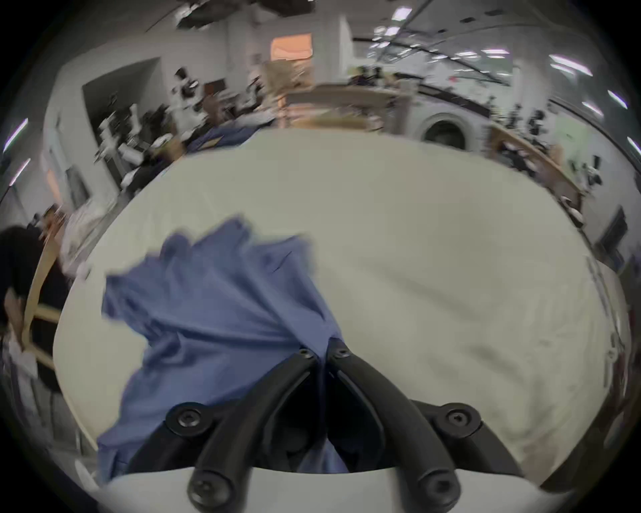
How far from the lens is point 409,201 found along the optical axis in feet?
1.123

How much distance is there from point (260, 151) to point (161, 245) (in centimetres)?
40.9

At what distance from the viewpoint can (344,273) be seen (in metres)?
0.241

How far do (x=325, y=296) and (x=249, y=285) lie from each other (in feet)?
0.290

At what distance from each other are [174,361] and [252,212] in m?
0.261

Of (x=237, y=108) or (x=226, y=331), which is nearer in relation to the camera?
(x=226, y=331)

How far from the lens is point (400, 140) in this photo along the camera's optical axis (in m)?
0.637

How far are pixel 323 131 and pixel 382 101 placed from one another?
0.661 metres

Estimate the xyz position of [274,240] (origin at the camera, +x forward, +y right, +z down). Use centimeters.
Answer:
(27.3, -6.7, -2.4)

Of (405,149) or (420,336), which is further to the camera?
(405,149)

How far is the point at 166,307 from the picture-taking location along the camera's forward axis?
15.8 cm

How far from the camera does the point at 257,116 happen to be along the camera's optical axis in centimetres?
265.0

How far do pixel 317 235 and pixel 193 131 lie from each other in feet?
11.510

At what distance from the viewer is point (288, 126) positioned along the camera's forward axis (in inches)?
51.24

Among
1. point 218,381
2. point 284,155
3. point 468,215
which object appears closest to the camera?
point 218,381

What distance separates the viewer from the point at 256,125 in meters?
2.733

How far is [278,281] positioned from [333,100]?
4.296 feet

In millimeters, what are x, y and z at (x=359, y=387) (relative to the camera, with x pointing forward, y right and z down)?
(72, 18, 59)

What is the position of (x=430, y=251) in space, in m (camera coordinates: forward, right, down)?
(0.262, 0.170, -0.008)

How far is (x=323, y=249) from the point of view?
10.39 inches

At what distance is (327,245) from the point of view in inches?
10.57

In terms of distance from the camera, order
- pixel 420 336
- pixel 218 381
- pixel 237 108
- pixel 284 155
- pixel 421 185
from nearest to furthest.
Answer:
pixel 218 381
pixel 420 336
pixel 421 185
pixel 284 155
pixel 237 108

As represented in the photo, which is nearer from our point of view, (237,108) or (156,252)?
(156,252)
